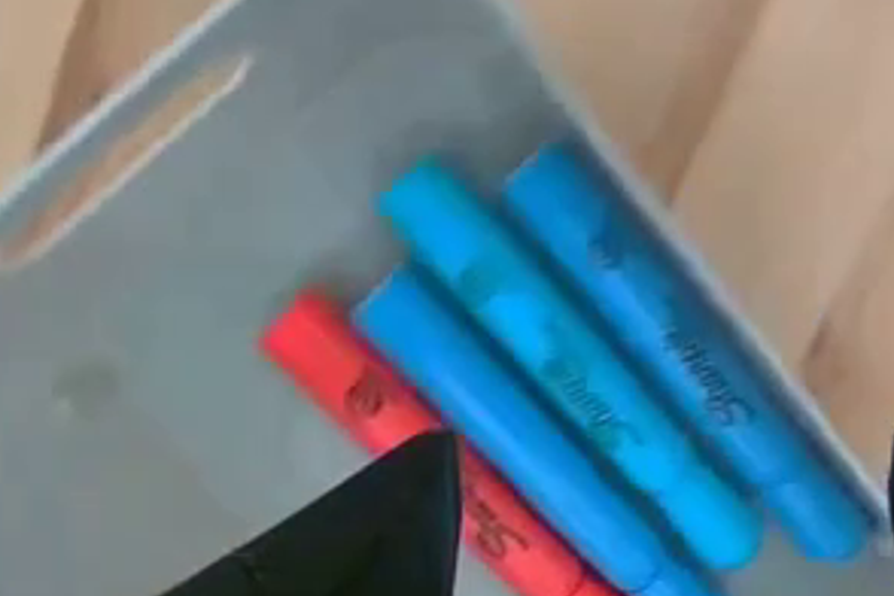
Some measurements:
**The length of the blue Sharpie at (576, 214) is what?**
11.5 cm.

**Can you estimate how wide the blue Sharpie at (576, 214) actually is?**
2.0 cm.

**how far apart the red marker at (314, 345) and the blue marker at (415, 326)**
2.3 cm.

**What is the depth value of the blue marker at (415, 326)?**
21.8 cm.

